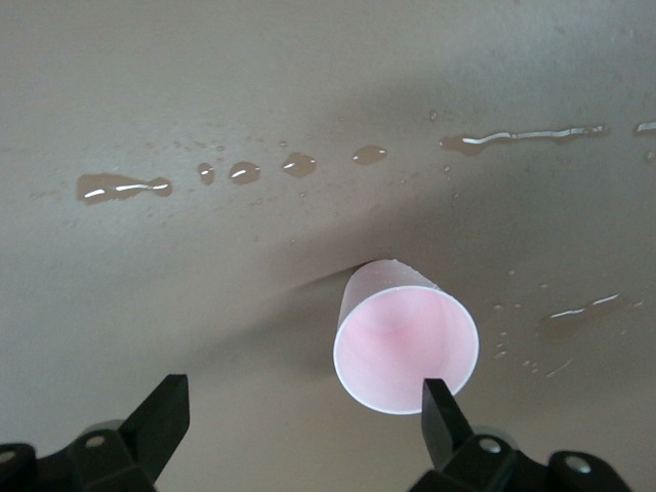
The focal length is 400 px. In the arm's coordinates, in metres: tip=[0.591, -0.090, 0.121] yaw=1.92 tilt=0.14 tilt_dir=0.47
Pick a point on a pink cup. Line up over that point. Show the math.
Pink cup: pixel (404, 333)
Where the gripper would land: (313, 295)
Error right in the image ~ 0.065 m
Error up in the image ~ -0.028 m
Image right, in the arm's axes = (cos(yaw), sin(yaw)) = (cos(1.92), sin(1.92)) = (-0.342, 0.940)
Image up, in the arm's axes = (-sin(yaw), cos(yaw)) = (-0.940, -0.342)
Move = error right * image right + error up * image up = 0.065 * (-0.342, 0.940) + (-0.028) * (-0.940, -0.342) = (0.004, 0.071) m
Target = tip + move = (0.591, -0.090) + (0.004, 0.071) = (0.595, -0.019) m
Length of the move = sqrt(0.004**2 + 0.071**2) = 0.071 m
Lined up to begin with (within 0.02 m)? 0.071 >= 0.02, so no
